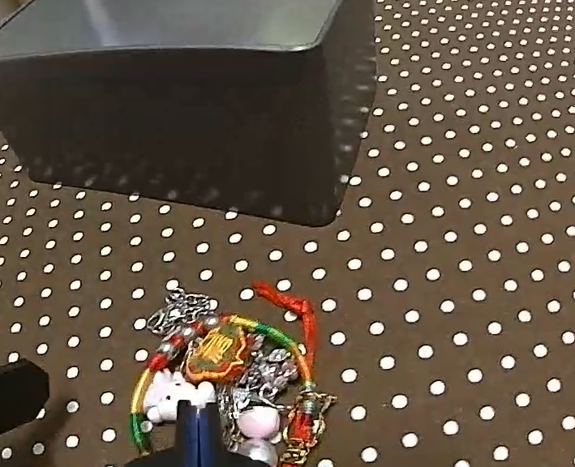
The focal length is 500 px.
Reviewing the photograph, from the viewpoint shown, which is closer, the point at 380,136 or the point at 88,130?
the point at 88,130

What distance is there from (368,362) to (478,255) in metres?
0.054

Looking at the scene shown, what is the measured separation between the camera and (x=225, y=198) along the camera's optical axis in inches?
6.93

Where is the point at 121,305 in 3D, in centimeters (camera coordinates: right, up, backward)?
(-5.5, -2.4, -15.9)

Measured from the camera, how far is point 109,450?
12.6 centimetres

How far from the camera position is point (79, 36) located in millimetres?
148

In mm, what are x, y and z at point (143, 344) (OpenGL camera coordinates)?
(-45, -35, -148)

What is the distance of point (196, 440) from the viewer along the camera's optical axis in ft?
0.318

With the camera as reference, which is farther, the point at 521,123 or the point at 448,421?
the point at 521,123

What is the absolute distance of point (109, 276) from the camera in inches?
6.58

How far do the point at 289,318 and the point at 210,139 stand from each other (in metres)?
0.060

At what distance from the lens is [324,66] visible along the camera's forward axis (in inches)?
5.06

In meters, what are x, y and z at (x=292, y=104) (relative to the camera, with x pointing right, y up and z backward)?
(0.002, 0.035, -0.134)

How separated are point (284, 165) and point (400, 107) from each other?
0.085 meters

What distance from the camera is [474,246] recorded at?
0.161 metres

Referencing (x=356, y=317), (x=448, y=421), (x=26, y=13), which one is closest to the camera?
(x=448, y=421)

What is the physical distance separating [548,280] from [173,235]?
131 millimetres

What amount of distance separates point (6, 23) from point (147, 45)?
99 millimetres

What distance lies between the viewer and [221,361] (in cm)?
12.7

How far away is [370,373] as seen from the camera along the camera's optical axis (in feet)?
0.449

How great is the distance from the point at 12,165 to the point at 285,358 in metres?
0.172

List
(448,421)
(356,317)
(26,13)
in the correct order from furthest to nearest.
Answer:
(26,13) > (356,317) > (448,421)

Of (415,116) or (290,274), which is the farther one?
(415,116)
